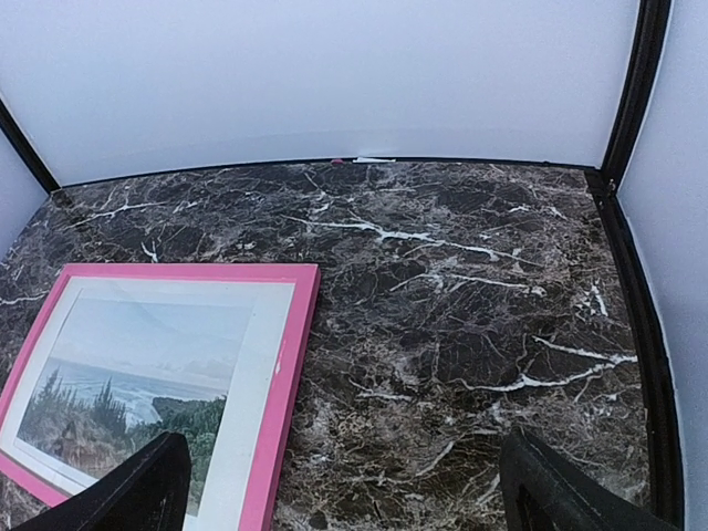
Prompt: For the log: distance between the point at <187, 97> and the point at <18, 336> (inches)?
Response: Approximately 19.0 in.

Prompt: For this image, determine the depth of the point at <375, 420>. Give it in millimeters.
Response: About 312 mm.

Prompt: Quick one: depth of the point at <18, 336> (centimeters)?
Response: Its depth is about 45.0 cm.

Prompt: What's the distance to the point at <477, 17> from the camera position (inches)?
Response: Looks like 14.7 in.

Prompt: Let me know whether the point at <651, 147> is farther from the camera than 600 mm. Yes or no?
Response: no

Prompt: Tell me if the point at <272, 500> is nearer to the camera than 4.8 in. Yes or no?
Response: no

